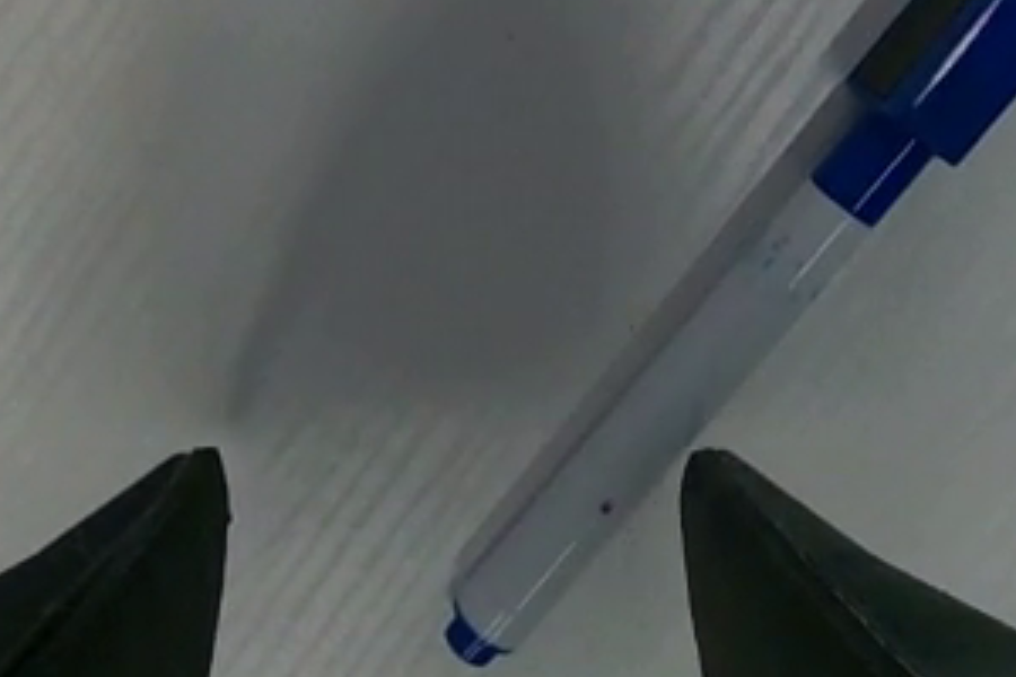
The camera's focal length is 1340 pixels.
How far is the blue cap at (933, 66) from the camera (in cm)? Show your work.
Physical size ≈ 1.5 cm
Edge pixels: (887, 27), (996, 118)
Apparent size = √((996 − 887)² + (118 − 27)²) = 142 px
Distance from the camera = focal length × physical size / apparent size = 1340 × 1.5 / 142 = 14.2 cm
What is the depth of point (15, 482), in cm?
16.1
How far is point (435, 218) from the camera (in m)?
0.152
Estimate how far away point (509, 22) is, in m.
0.146
